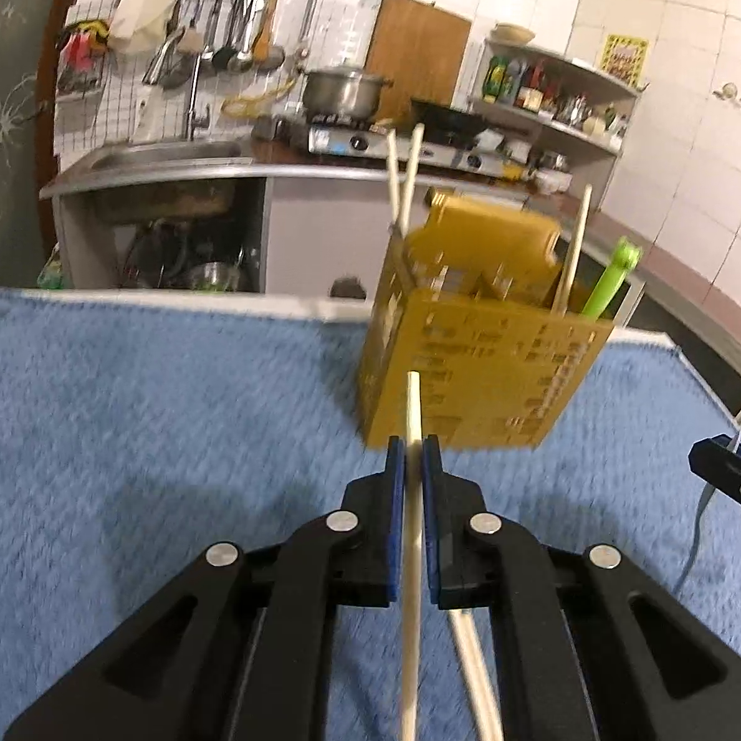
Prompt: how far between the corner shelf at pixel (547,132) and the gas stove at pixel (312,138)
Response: ~141.3 cm

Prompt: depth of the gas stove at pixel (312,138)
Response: ~89.0 cm

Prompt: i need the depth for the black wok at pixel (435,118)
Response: ~116.2 cm

